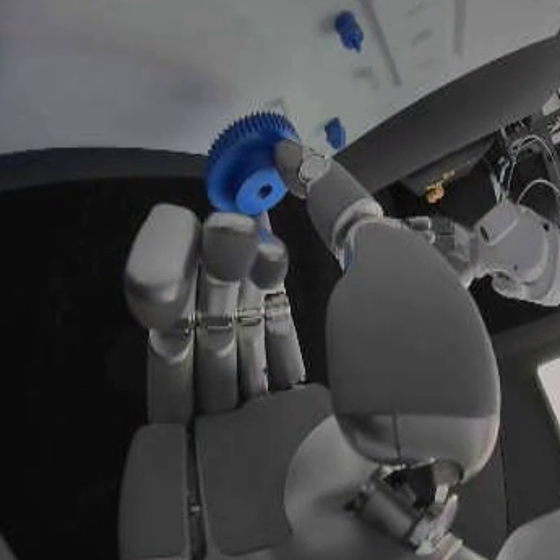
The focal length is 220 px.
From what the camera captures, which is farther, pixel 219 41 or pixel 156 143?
pixel 156 143

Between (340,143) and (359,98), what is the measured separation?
0.044 metres

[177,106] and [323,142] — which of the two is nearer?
[177,106]

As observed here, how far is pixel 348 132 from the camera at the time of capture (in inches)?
9.36

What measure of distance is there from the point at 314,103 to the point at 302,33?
0.073 meters

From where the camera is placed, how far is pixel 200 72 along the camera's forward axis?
0.355 ft

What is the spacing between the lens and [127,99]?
10.1cm

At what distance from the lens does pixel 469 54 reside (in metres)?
0.113

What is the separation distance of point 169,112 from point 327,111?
5.68 inches

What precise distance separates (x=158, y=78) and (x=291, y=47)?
85 millimetres

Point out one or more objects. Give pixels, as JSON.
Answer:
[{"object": "board", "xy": [148, 18]}]

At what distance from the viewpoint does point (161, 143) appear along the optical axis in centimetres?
15.4

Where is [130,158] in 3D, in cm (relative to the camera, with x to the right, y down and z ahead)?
(-13.0, -7.9, 15.3)

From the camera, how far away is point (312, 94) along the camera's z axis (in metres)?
0.160

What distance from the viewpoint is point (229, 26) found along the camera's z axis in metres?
0.086

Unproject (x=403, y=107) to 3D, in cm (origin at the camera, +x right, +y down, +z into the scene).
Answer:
(15.0, -17.1, 20.9)

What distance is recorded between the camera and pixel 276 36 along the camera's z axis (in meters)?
0.100

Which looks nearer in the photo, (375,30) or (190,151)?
(375,30)
